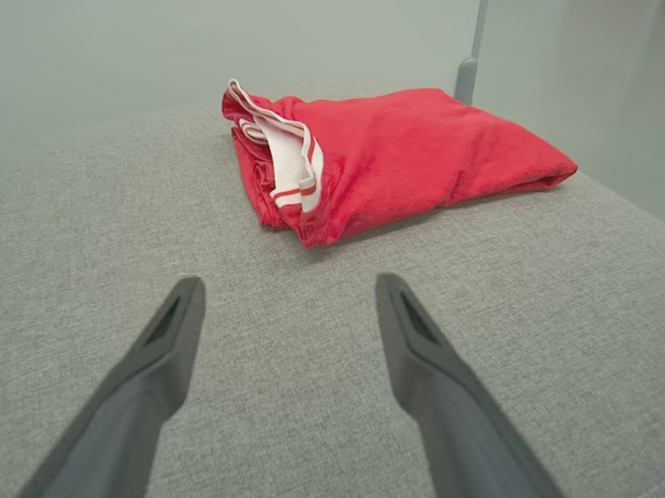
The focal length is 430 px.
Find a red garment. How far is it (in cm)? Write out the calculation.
Location: (418, 154)
Edges: (239, 162), (568, 176)
Apparent size = √((568 − 239)² + (176 − 162)²) = 329 px
True size ≈ 22.6 cm
Depth = focal length × true size / apparent size = 430 × 22.6 / 329 = 29.5 cm
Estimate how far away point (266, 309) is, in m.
0.222
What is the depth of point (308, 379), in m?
0.194
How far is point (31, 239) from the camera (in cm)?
27.3
